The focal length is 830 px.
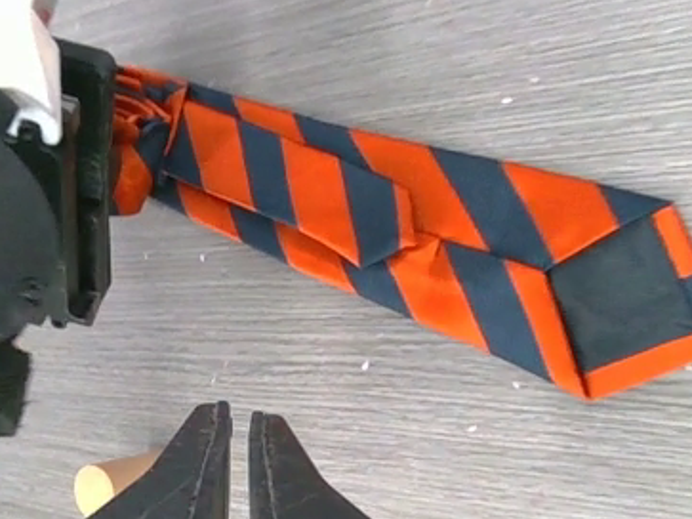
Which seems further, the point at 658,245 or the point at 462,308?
the point at 462,308

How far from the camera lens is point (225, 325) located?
0.366m

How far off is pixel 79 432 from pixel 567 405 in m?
0.247

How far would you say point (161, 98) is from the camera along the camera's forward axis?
375 mm

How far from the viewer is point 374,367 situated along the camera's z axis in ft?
1.082

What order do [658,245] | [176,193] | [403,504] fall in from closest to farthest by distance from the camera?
[658,245], [403,504], [176,193]

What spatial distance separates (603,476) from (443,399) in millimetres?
62

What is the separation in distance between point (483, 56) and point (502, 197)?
53 millimetres

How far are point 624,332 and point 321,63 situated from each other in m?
0.160

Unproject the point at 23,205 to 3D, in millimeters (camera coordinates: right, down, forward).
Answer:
(-60, -10, 148)

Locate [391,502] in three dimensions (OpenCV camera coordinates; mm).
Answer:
(18, 97, 323)

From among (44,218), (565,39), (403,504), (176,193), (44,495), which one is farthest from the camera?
(44,495)

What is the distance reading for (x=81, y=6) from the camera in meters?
0.419

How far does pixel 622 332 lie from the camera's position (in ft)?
0.931

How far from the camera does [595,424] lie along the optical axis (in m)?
0.289

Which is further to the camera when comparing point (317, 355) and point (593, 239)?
point (317, 355)

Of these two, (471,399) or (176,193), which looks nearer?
(471,399)

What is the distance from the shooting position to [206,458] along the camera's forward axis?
11.5 cm

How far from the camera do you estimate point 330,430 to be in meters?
0.338

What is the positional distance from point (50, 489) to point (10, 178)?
31.9 cm

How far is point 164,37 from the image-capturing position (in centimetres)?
39.0

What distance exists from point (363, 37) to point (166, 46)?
0.104 metres

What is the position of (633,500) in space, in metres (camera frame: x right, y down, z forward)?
(0.096, 0.081, 0.281)
